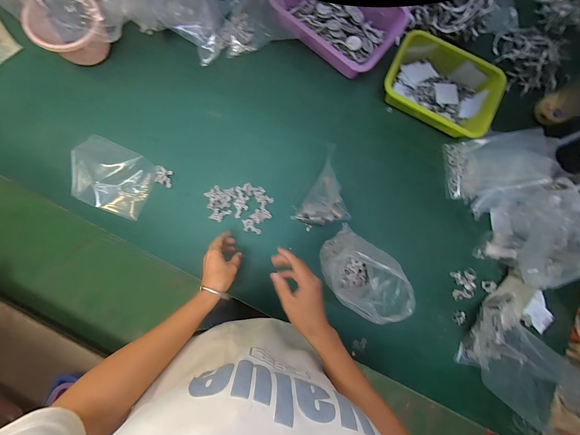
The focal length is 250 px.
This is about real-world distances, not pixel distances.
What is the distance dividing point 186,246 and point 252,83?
1.466 feet

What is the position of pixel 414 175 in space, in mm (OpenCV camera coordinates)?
(321, -108, 647)

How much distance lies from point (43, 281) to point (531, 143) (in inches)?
76.00

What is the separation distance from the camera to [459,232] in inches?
24.56

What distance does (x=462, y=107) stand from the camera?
2.176 feet

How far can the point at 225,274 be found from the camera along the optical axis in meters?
0.429

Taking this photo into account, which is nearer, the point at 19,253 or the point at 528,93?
the point at 528,93

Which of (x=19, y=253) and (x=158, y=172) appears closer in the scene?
(x=158, y=172)

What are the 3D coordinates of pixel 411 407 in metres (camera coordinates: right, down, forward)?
(0.628, 0.986, 1.306)

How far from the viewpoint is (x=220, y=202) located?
1.928 ft

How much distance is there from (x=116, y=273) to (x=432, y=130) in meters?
1.486

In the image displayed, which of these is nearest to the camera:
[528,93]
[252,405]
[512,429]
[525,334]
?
[252,405]

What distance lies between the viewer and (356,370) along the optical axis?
36.3 centimetres

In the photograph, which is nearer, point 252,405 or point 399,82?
point 252,405

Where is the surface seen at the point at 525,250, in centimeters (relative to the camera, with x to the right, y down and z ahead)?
(49.6, 7.0, 53.1)

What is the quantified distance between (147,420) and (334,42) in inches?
30.97

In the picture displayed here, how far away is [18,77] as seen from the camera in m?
0.585

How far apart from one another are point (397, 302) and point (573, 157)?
0.475 metres

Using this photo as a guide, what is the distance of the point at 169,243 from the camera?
1.971 ft

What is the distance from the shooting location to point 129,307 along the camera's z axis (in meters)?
1.243

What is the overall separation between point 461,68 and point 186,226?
78.7 centimetres

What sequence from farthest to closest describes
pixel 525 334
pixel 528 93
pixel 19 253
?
pixel 19 253
pixel 528 93
pixel 525 334

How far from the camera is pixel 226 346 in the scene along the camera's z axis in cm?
37.2
